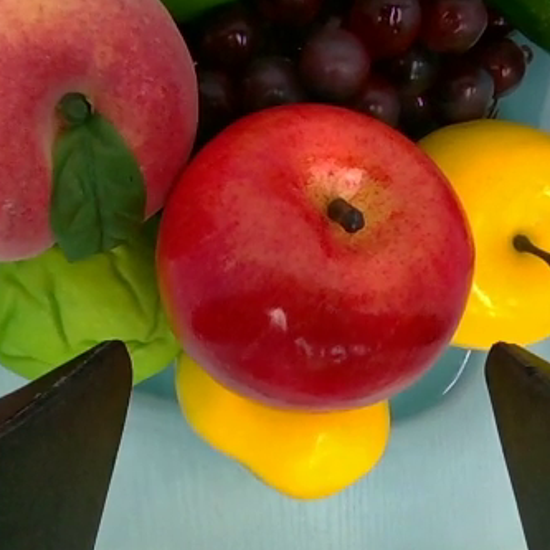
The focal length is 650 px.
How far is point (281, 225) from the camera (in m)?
0.138
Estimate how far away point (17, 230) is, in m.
0.141
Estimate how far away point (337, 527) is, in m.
0.223
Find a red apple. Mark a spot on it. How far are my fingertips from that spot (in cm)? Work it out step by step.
Where the fingertips would meet: at (313, 363), depth ≈ 14.9 cm
Red apple: at (309, 256), depth ≈ 13.9 cm
Ahead = object depth - fingertip depth = 13.9 - 14.9 = -1.0 cm
Right of the fingertips ≈ -0.1 cm
Down from the fingertips ≈ -2.4 cm
Distance = sqrt(ahead^2 + right^2 + down^2) = sqrt((-1.0)^2 + (-0.1)^2 + (-2.4)^2) = 2.6 cm
